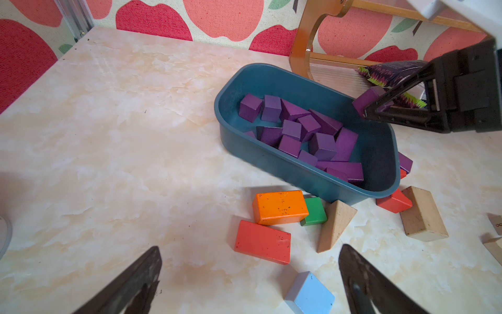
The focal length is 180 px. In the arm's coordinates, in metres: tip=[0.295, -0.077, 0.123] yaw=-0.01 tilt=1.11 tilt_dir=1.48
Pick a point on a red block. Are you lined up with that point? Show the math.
Red block: at (262, 241)
Going straight down, the gripper lands at: (231, 272)
Offset right in the picture ≈ 0.032 m
Offset up in the picture ≈ 0.024 m
Picture right, in the arm's axes = (cos(yaw), sin(yaw)) = (cos(-0.01), sin(-0.01)) = (1.000, -0.010)
Picture up, in the arm's axes = (-sin(yaw), cos(yaw)) = (0.010, 1.000)
Move = offset right · picture right + offset up · picture up = 0.032 · (1.000, -0.010) + 0.024 · (0.010, 1.000) = (0.032, 0.024) m
Goal = tip + move = (0.295, -0.077) + (0.032, 0.024) = (0.327, -0.053) m
Length of the move = √(0.032² + 0.024²) = 0.040 m
Lined up (within 0.02 m)? 0.040 ≥ 0.02, so no
